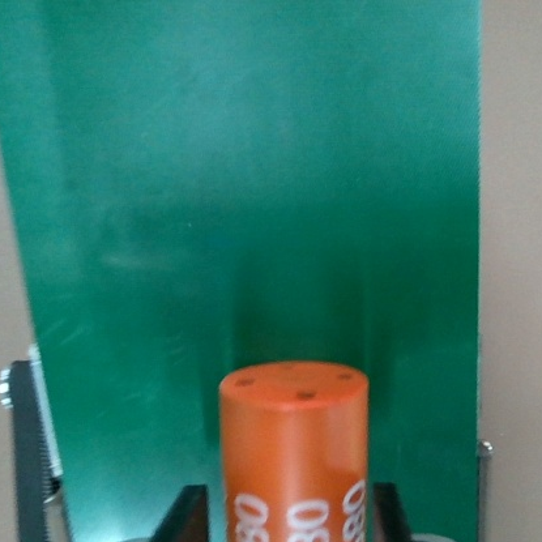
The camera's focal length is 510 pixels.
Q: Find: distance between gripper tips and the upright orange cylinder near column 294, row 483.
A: 3.6cm
